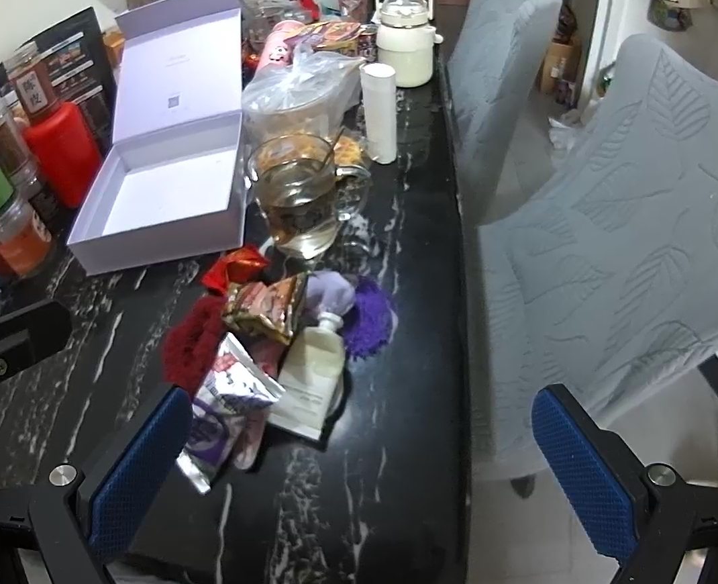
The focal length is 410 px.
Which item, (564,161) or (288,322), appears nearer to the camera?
(288,322)

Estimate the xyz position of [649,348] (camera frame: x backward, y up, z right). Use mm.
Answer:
(-358, -66, 307)

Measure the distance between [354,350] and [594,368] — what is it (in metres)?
0.295

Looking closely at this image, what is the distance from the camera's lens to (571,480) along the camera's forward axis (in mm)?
88

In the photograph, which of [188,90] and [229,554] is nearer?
[229,554]

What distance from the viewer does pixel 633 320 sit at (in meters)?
0.390

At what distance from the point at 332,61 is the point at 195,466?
490 mm

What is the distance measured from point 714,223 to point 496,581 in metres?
0.919

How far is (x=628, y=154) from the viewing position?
440mm

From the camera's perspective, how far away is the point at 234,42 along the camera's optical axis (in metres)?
0.547

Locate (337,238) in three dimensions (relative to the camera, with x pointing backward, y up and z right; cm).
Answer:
(-45.5, 5.9, -2.4)

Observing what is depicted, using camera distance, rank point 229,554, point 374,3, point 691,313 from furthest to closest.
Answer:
1. point 374,3
2. point 691,313
3. point 229,554

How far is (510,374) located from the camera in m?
0.572

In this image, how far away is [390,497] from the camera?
11.51 inches

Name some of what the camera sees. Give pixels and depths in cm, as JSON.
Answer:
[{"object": "grey leaf-pattern chair", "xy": [672, 222], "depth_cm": 35.8}]

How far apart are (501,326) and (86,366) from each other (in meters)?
0.575

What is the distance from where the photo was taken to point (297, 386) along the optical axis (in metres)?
0.324

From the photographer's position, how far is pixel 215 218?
0.420m
